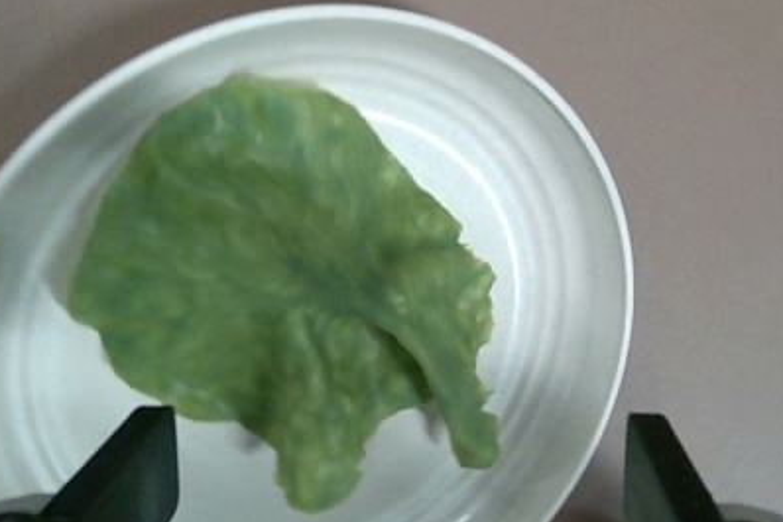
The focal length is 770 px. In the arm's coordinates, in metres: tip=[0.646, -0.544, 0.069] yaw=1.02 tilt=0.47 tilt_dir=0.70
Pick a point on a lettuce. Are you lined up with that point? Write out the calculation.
Lettuce: at (278, 280)
Going straight down, the gripper lands at: (322, 336)
Error right in the picture ≈ -0.012 m
Error up in the picture ≈ 0.019 m
Picture right, in the arm's axes = (cos(yaw), sin(yaw)) = (cos(1.02), sin(1.02)) = (0.523, 0.852)
Picture up, in the arm's axes = (-sin(yaw), cos(yaw)) = (-0.852, 0.523)
Move = error right * picture right + error up * picture up = -0.012 * (0.523, 0.852) + 0.019 * (-0.852, 0.523) = (-0.022, 0.000) m
Goal = tip + move = (0.646, -0.544) + (-0.022, 0.000) = (0.624, -0.544) m
Length of the move = sqrt((-0.022)^2 + 0.000^2) = 0.022 m
Lined up (within 0.02 m)? 0.022 >= 0.02, so no
